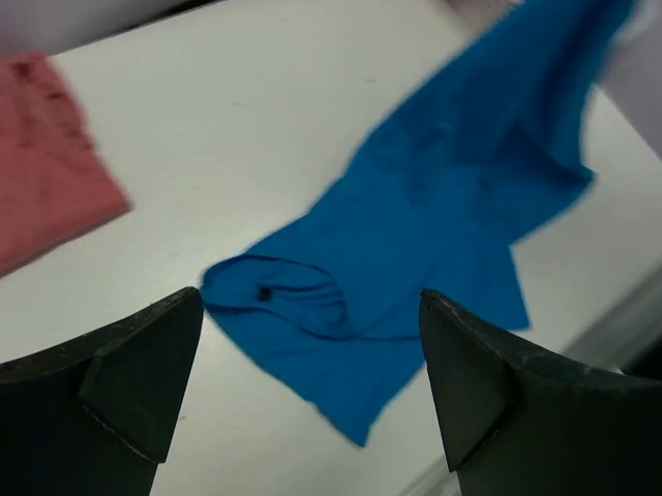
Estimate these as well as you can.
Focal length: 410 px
Operator: For this image, determine the depth of the blue t-shirt at (445, 197).
Robot: 578 mm.
Operator: Does pixel (298, 457) appear deeper in the image than pixel (323, 198)? Yes or no?
Robot: No.
Operator: is pixel (88, 127) closer than 800 mm to the camera
Yes or no?
Robot: Yes.
Operator: Give me the range from the camera to pixel (414, 106).
Robot: 533 mm.
Operator: need distance the blue t-shirt at (445, 197) to pixel (244, 50)
Robot: 364 mm.
